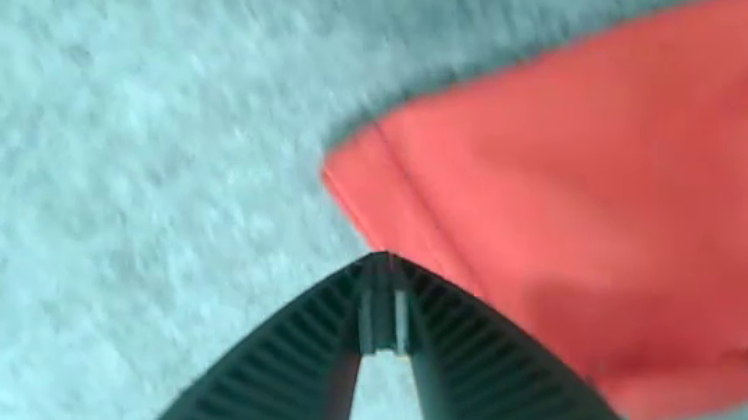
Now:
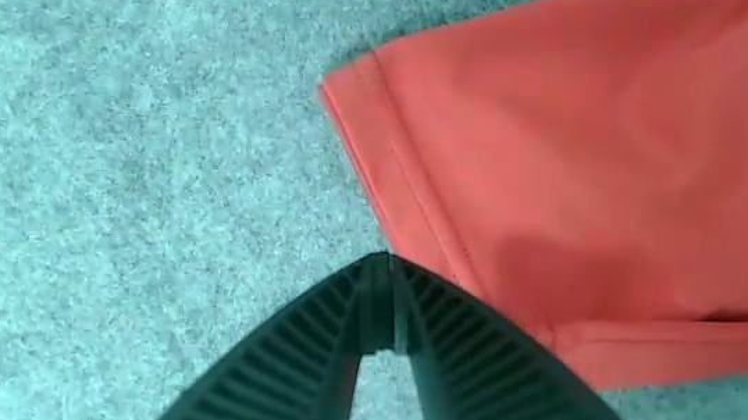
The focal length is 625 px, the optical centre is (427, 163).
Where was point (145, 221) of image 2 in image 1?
[146, 310]
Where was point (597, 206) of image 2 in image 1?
[630, 250]
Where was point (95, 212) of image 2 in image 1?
[89, 307]
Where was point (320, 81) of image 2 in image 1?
[319, 153]
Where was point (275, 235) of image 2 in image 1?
hidden
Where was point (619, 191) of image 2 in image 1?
[653, 233]
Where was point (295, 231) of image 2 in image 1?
hidden
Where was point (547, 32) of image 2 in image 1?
[571, 82]
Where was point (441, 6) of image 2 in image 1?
[448, 60]
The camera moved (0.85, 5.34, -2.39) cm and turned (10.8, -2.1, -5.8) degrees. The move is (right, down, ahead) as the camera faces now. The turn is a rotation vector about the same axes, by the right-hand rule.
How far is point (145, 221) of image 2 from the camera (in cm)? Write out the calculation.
Match in image 1: (146, 310)
Lens distortion: small
Corrected for the turn = (146, 310) rotated by (-10.8, 2.1, 5.8) degrees = (137, 408)
Parallax in y = 408 - 221 = 187 px
Pixels from centre = 408 - 163 = 245 px
Depth = (focal length * move down - pixels from centre * move ahead) / parallax = (625 * 5.34 - 245 * (-2.39)) / 187 = (3337.5 - (-585.55)) / 187 = 3923.05 / 187 = 21.0 cm
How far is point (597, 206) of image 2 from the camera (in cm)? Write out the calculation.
Match in image 1: (630, 250)
Lens distortion: small
Corrected for the turn = (630, 250) rotated by (-10.8, 2.1, 5.8) degrees = (650, 400)
Parallax in y = 400 - 206 = 194 px
Pixels from centre = 400 - 163 = 237 px
Depth = (focal length * move down - pixels from centre * move ahead) / parallax = (625 * 5.34 - 237 * (-2.39)) / 194 = (3337.5 - (-566.43)) / 194 = 3903.93 / 194 = 20.1 cm
